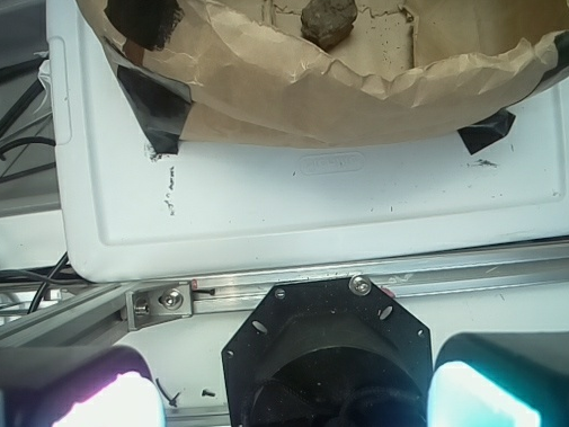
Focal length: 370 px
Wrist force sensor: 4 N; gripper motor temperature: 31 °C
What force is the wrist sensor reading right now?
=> 4 N
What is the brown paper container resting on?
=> A white plastic lid or bin
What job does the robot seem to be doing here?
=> Possibly picking up a brown lump
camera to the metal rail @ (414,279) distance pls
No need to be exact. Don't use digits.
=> Twenty-nine centimetres.
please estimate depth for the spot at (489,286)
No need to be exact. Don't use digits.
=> Twenty-nine centimetres.
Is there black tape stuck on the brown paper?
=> Yes
